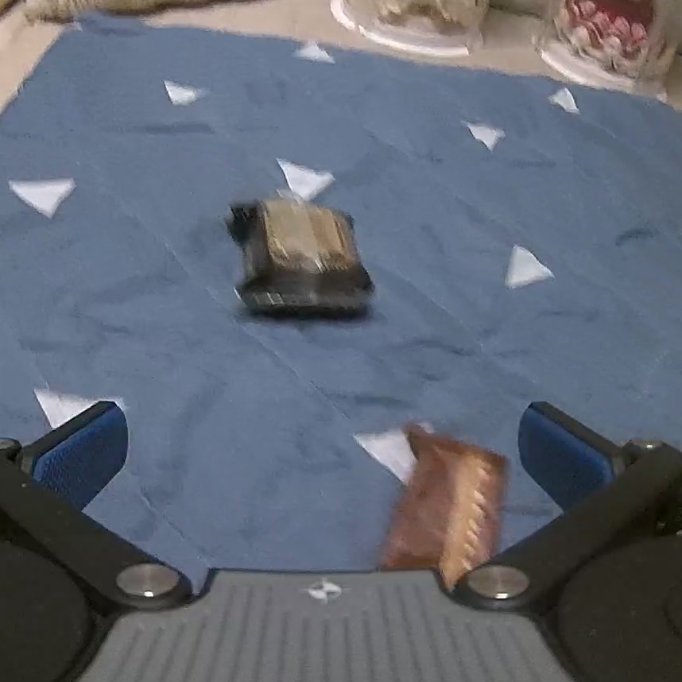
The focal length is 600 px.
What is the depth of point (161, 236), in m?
0.348
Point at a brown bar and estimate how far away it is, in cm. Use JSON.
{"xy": [448, 505], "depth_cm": 25.6}
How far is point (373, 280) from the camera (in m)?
0.367
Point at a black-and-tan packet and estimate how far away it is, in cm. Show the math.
Location: (303, 258)
Opposite edges: (242, 266), (357, 249)
Apparent span = √((357 − 242)² + (266 − 249)²) = 116 px
Real span ≈ 6.6 cm
Depth = focal length × real span ÷ apparent span = 600 × 6.6 ÷ 116 = 34.1 cm
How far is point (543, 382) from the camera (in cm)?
33.4
